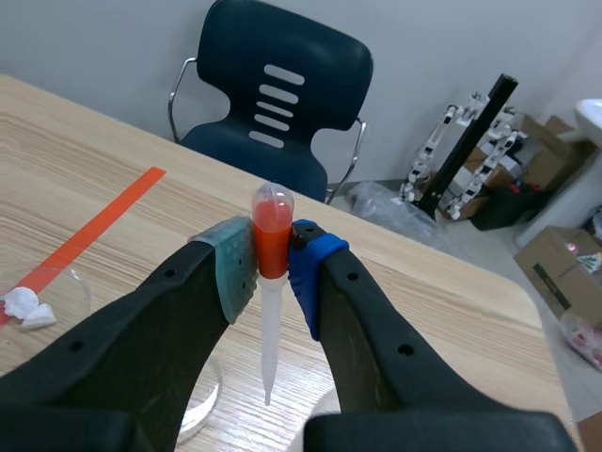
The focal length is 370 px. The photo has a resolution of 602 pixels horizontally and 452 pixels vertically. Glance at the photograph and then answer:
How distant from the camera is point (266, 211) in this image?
0.10 m

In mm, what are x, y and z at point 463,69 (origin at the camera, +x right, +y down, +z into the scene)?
(662, -656, 1544)

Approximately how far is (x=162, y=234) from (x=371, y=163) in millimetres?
1475

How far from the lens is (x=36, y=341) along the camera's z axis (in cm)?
28.2

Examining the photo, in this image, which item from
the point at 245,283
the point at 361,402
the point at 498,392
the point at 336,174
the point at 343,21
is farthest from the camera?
the point at 336,174

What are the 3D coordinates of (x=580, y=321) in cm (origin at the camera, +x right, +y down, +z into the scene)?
(122.9, 43.7, 162.7)

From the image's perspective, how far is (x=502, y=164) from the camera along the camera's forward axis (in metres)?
1.92

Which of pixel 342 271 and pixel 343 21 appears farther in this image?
pixel 343 21

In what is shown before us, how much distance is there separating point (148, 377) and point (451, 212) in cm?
189.8

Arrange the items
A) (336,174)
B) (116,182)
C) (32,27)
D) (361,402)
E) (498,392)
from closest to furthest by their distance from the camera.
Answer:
1. (361,402)
2. (498,392)
3. (116,182)
4. (32,27)
5. (336,174)

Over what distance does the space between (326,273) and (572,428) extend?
442 mm

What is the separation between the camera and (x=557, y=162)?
1.92m

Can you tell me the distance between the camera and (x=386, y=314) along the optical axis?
71mm

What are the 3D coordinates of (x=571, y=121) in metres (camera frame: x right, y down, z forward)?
(1.515, -0.585, 2.078)

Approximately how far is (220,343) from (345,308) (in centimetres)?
27.9

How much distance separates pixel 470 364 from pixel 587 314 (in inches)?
64.30

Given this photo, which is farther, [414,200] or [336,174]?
[414,200]

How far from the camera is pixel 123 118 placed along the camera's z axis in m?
1.08

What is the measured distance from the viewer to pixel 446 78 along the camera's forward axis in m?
1.54

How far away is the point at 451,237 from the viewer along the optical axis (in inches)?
74.02

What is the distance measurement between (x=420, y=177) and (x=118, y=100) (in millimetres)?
1332

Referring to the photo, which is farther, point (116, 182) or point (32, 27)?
point (32, 27)

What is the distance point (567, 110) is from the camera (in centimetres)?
201.7
